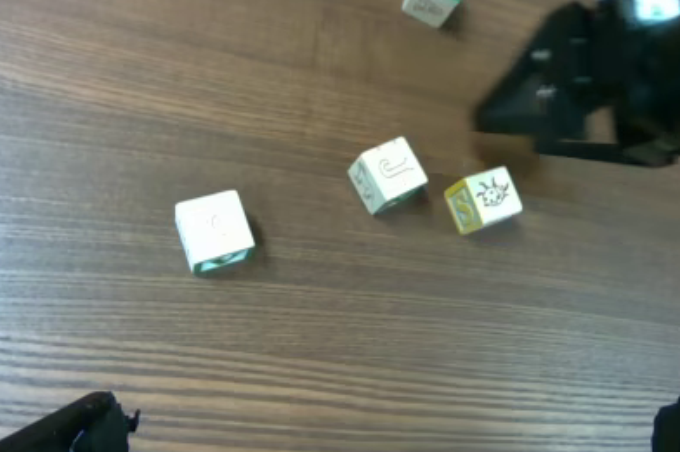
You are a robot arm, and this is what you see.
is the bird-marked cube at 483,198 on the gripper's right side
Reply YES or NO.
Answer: YES
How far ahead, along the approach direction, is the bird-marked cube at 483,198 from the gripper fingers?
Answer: about 233 millimeters
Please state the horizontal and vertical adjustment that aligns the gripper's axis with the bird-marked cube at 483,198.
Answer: right 47 millimeters / down 60 millimeters
